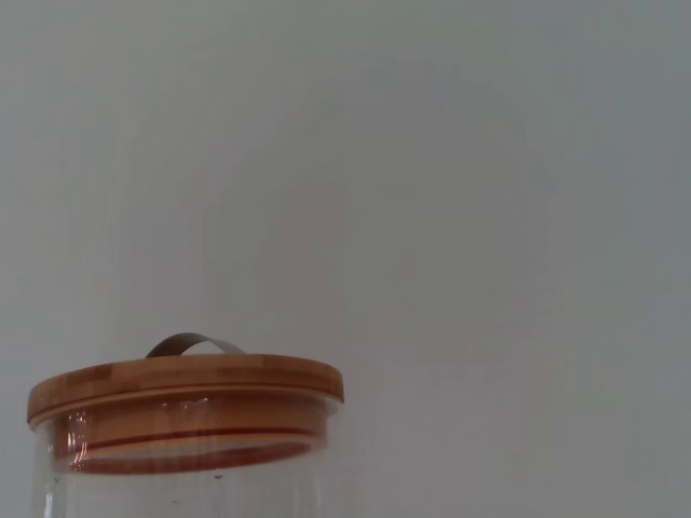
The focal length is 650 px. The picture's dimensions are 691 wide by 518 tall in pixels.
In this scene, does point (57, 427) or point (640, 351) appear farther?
point (640, 351)

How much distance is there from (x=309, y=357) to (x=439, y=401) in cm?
8.7

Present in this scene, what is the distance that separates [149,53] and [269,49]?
84mm

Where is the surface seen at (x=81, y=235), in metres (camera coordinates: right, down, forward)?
(-0.185, -0.017, 0.450)

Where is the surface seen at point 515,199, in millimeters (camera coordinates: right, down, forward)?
(103, -39, 414)

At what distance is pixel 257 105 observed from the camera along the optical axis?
1.454 ft

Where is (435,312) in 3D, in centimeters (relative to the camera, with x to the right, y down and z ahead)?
(5.2, 3.3, 41.4)

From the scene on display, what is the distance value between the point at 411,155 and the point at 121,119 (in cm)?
20.1

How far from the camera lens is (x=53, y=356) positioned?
44.6 cm

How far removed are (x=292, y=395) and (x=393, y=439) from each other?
13.6 cm

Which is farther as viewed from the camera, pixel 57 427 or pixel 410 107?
pixel 410 107

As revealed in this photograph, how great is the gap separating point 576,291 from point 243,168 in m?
0.228

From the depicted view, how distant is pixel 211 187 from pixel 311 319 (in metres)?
0.113

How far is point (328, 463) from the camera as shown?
16.09 inches

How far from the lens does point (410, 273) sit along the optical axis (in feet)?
1.373

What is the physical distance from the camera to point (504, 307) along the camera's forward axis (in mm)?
408

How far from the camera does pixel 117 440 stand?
273 millimetres

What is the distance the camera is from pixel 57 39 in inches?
18.28

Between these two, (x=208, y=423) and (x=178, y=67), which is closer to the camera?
(x=208, y=423)

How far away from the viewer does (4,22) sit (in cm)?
47.0

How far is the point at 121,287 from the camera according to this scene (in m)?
0.442
